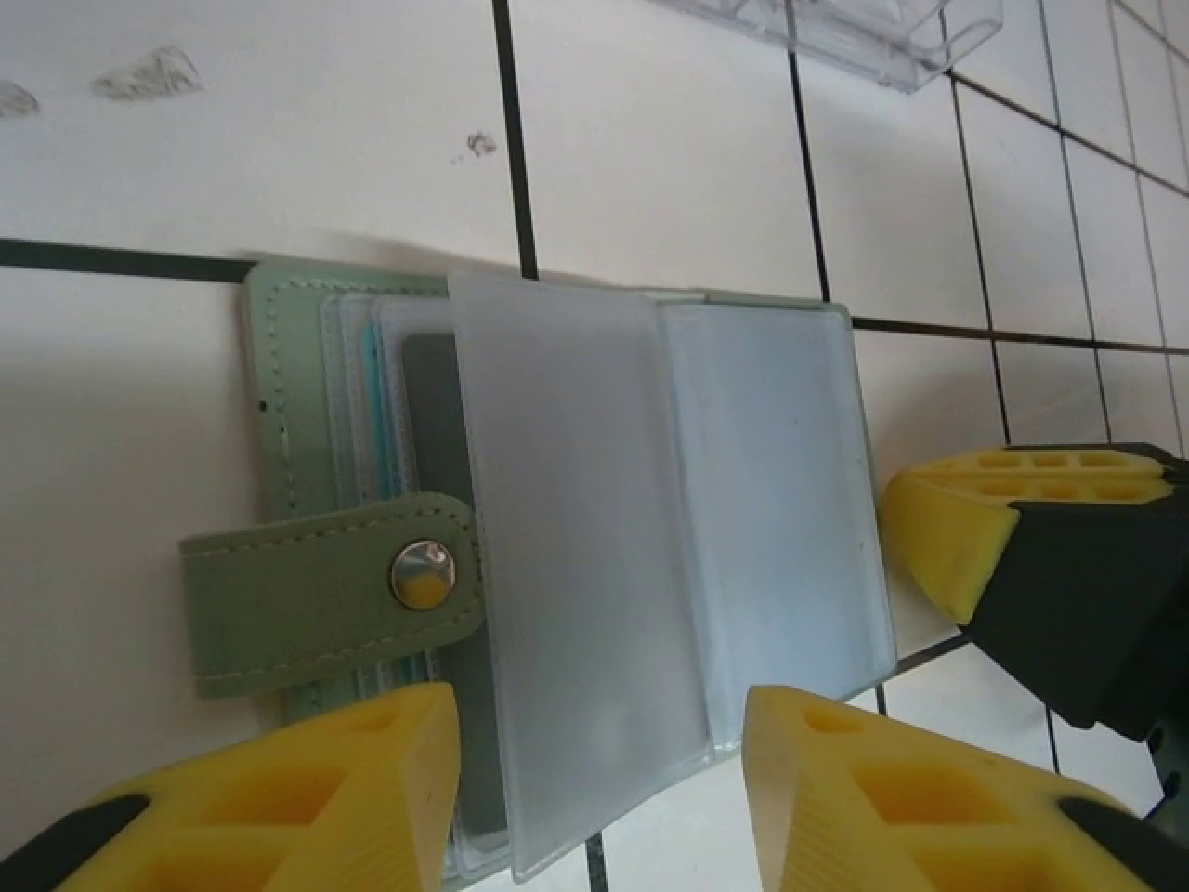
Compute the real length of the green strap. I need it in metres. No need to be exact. roughly 0.04 m
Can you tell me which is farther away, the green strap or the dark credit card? the dark credit card
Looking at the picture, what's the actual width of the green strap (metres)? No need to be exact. roughly 0.02 m
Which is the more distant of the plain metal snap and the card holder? the card holder
